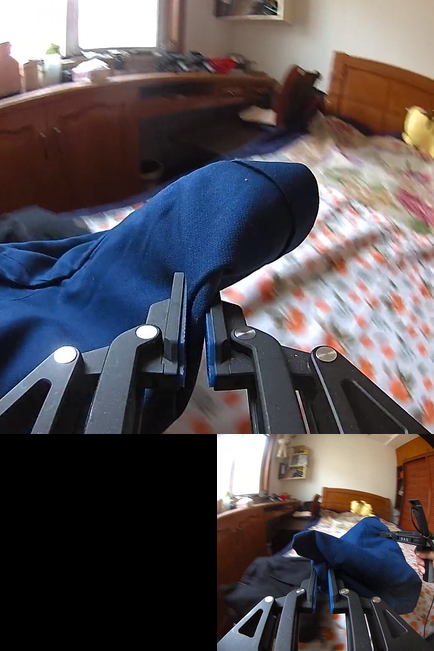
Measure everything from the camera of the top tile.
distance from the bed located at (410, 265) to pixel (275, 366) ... 558 millimetres
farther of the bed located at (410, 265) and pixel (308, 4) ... pixel (308, 4)
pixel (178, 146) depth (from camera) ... 1222 millimetres
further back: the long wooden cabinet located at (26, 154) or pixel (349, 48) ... pixel (349, 48)
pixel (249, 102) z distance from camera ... 1600 millimetres
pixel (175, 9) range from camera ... 1320 millimetres
